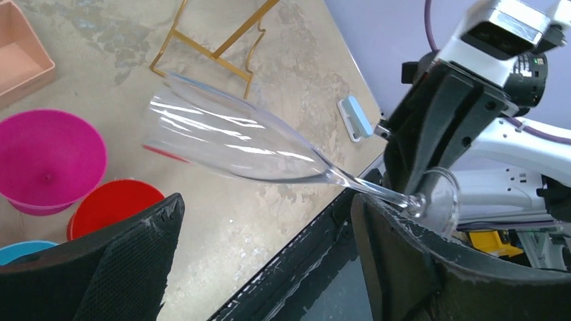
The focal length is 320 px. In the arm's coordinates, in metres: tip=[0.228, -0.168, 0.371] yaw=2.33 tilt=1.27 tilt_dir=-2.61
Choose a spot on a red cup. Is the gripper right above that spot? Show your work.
Red cup: at (123, 198)
Going straight down, the gripper lands at: (121, 243)
Gap right in the picture ≈ -0.031 m
Gap up in the picture ≈ 0.032 m
Picture right, in the arm's axes = (cos(yaw), sin(yaw)) = (cos(2.33), sin(2.33)) = (-0.688, 0.725)
Picture up, in the arm's axes = (-sin(yaw), cos(yaw)) = (-0.725, -0.688)
Move = gap right · picture right + gap up · picture up = -0.031 · (-0.688, 0.725) + 0.032 · (-0.725, -0.688) = (-0.002, -0.044) m
Target = tip + move = (0.228, -0.168) + (-0.002, -0.044) = (0.226, -0.212) m
Distance to move = √((-0.002)² + (-0.044)²) = 0.044 m
Lined up (within 0.02 m)? 0.044 ≥ 0.02, so no
